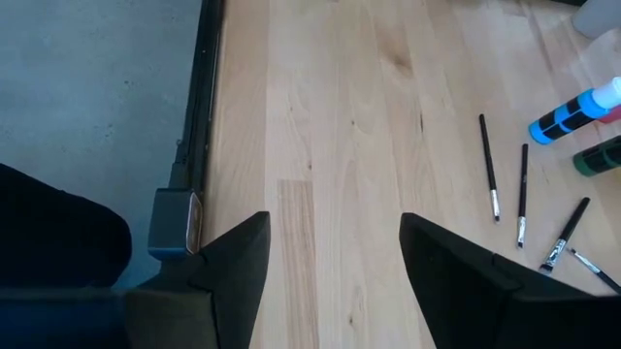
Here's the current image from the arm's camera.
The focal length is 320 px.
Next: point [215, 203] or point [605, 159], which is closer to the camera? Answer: point [215, 203]
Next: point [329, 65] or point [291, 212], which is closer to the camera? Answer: point [291, 212]
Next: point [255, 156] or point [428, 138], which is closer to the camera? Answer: point [255, 156]
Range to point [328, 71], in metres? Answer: 0.371
